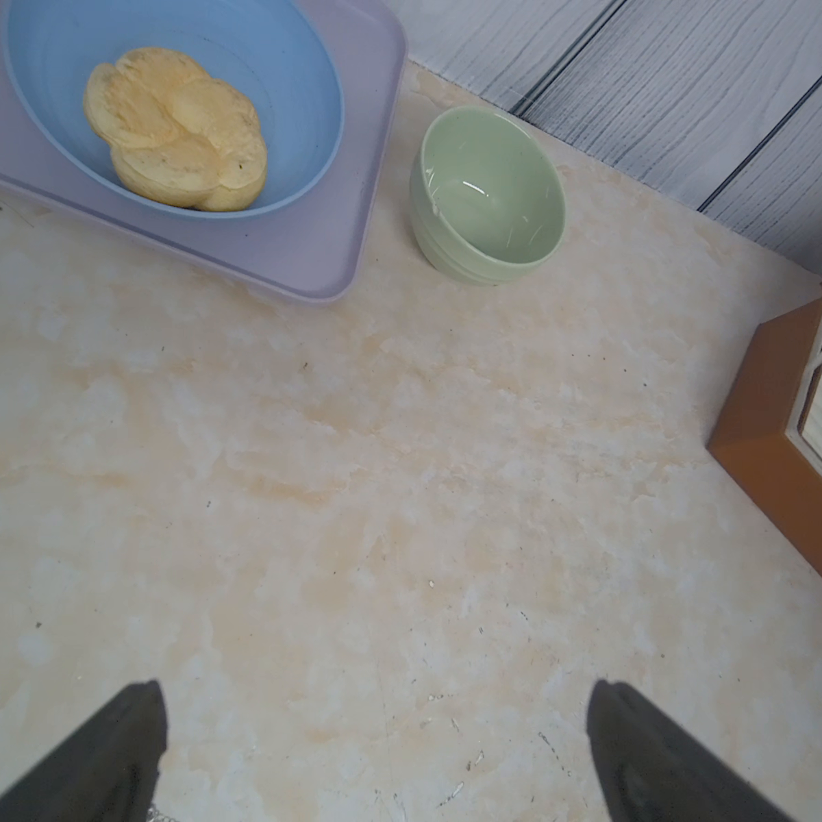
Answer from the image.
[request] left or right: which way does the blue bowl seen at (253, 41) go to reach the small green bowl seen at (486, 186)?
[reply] Right.
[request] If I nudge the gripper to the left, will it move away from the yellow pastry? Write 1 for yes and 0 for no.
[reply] 0
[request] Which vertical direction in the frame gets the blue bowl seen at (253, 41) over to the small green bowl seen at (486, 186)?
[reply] Down.
